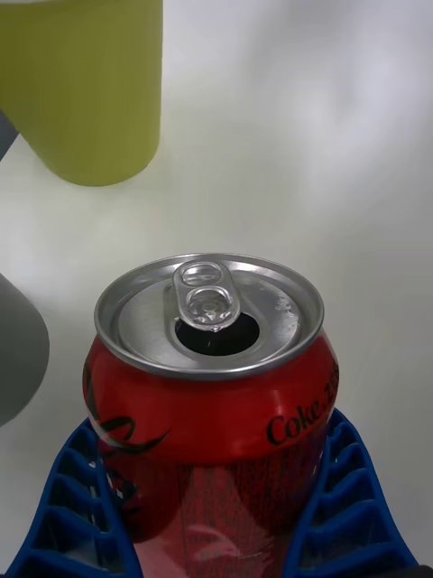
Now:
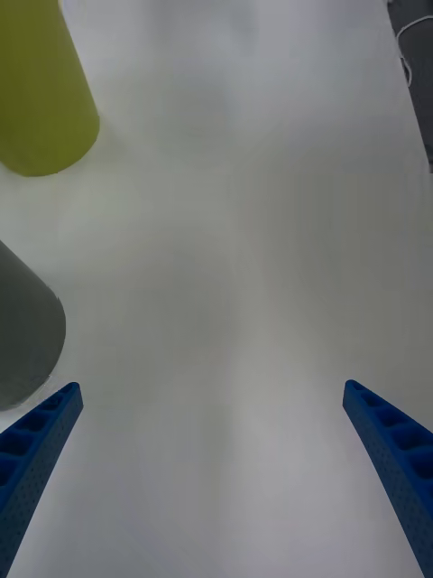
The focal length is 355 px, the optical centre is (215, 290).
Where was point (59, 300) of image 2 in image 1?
[48, 337]
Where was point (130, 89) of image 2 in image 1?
[202, 122]
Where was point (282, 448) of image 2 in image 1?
out of view
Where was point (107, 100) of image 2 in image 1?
[175, 124]
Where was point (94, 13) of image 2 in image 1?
[195, 16]
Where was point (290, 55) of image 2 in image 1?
[377, 152]
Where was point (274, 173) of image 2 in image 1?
[316, 282]
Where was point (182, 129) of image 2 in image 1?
[240, 192]
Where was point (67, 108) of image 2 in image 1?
[129, 136]
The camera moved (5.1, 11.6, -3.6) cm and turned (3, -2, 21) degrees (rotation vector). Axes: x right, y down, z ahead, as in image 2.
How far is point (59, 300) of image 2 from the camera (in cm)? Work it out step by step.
Match in image 1: (48, 337)
Lens distortion: small
Without the rotation = (48, 337) rotated by (-3, 2, -21) degrees = (92, 409)
Disparity in y = 409 - 300 = 109 px
Pixels from centre = 409 - 290 = 119 px
Depth = (focal length * move down - pixels from centre * move ahead) / disparity = (355 * 11.6 - 119 * (-3.6)) / 109 = (4118 - (-428.4)) / 109 = 4546.4 / 109 = 41.7 cm
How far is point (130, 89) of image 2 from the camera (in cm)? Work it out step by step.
Match in image 1: (202, 122)
Lens distortion: small
Without the rotation = (202, 122) rotated by (-3, 2, -21) degrees = (160, 157)
Disparity in y = 157 - 89 = 68 px
Pixels from centre = 157 - 290 = -133 px
Depth = (focal length * move down - pixels from centre * move ahead) / disparity = (355 * 11.6 - (-133) * (-3.6)) / 68 = (4118 - 478.8) / 68 = 3639.2 / 68 = 53.5 cm
